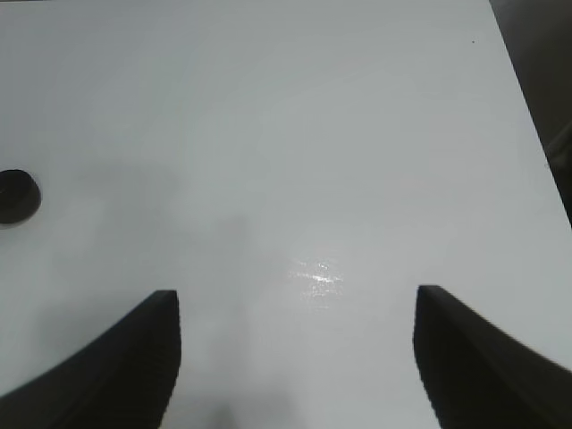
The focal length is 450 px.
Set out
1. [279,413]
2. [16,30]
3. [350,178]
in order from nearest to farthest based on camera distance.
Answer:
[279,413], [350,178], [16,30]

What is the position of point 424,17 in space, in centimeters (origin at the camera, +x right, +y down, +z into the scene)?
(18.0, -23.7, 58.8)

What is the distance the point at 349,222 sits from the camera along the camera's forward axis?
0.405m

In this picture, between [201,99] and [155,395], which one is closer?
[155,395]

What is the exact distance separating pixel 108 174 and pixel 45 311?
5.30 inches

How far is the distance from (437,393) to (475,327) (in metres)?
0.023

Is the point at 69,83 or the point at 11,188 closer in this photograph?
the point at 11,188

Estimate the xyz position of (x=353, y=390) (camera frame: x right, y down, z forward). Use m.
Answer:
(0.049, 0.138, 0.326)

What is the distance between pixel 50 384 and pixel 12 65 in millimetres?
532

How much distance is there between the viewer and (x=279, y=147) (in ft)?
1.482

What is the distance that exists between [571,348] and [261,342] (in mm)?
240

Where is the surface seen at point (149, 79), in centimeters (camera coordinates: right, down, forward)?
(-15.2, -13.2, 49.9)

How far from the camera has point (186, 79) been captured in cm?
50.2

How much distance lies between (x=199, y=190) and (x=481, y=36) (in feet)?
1.349

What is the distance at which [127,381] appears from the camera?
0.087 m

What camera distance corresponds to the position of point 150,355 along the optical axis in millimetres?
98

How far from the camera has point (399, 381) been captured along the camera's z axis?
0.331 meters

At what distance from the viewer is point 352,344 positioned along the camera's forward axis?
1.128 ft

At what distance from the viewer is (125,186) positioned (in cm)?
41.7

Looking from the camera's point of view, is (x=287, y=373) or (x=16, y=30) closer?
(x=287, y=373)

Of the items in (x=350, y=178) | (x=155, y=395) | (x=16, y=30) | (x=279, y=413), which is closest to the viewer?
(x=155, y=395)

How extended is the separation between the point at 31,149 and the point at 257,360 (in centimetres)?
29.9

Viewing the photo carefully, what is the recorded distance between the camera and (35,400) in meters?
0.070
